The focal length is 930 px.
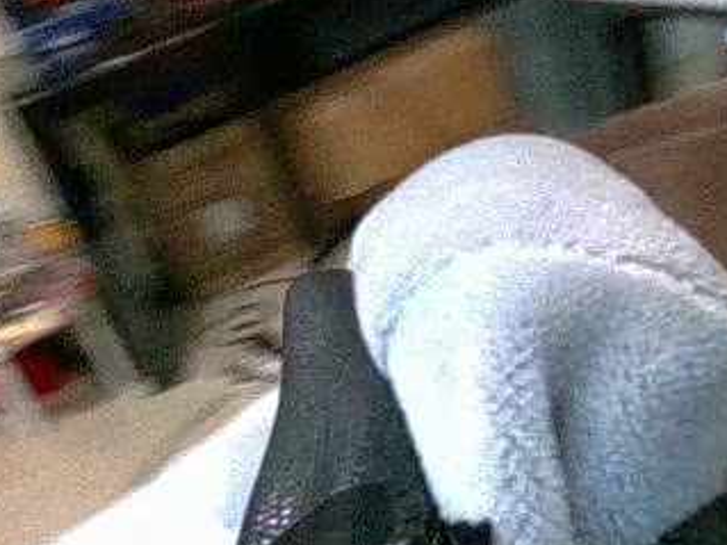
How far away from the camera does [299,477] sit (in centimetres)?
6.7

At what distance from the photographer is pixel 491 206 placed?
0.224ft

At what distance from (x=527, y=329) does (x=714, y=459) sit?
1.6cm

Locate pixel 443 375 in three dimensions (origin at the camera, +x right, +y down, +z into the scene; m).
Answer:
(0.005, 0.007, 0.064)

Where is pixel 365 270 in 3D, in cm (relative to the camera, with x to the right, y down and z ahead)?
(0.0, 0.0, 7.7)

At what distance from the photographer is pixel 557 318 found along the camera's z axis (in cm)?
6.3

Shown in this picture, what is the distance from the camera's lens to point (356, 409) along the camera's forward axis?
6.9 centimetres

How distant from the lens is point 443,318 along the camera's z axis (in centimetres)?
6.5

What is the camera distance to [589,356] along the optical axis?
63mm

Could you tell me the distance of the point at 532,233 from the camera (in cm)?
6.6

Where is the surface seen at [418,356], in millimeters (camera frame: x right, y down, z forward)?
(4, 6, 66)

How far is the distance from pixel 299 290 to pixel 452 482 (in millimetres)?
44

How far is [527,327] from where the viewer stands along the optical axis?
63 millimetres

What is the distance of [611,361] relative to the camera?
6.3cm
